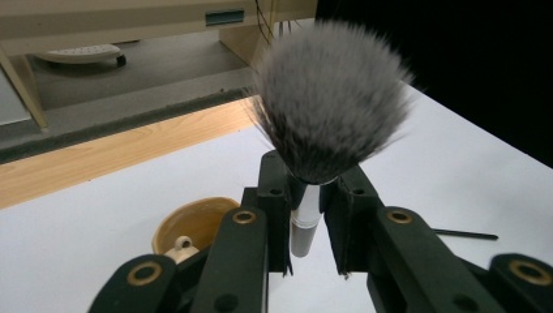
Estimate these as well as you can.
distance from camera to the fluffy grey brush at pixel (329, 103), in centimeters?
Estimated at 6.3 centimetres.

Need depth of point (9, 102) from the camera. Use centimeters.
The depth is 108.5 centimetres.

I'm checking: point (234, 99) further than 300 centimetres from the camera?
Nope.

